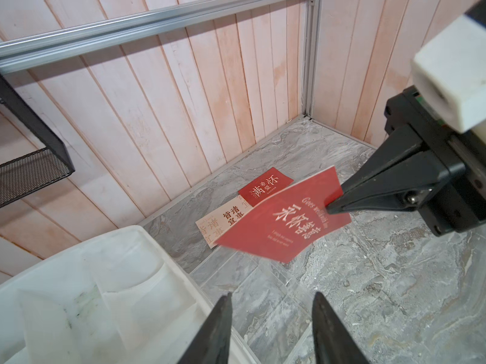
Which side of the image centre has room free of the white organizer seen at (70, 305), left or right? right
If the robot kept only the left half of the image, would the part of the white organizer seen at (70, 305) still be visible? yes
